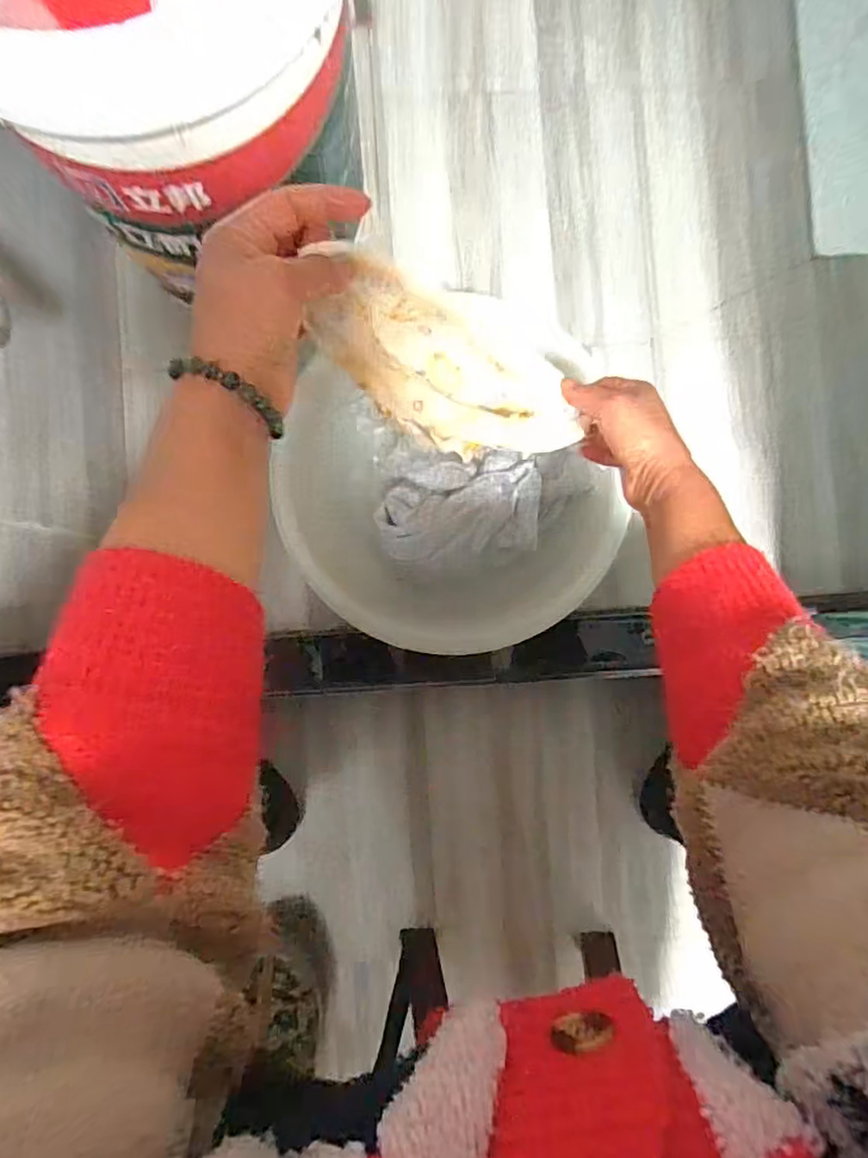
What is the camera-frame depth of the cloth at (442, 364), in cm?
44.6
